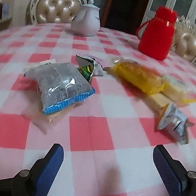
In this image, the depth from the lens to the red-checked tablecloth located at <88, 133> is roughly 16.7 cm.
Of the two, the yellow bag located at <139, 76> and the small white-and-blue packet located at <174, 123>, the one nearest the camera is the small white-and-blue packet.
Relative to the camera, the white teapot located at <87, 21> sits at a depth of 46.2 cm.
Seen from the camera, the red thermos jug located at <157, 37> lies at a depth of 45.0 cm.
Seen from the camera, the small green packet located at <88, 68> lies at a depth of 23.0 cm.
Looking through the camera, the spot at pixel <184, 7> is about 125.8 cm away.
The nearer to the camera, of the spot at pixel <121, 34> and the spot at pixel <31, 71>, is the spot at pixel <31, 71>.
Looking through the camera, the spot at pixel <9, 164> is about 11.1 cm away.
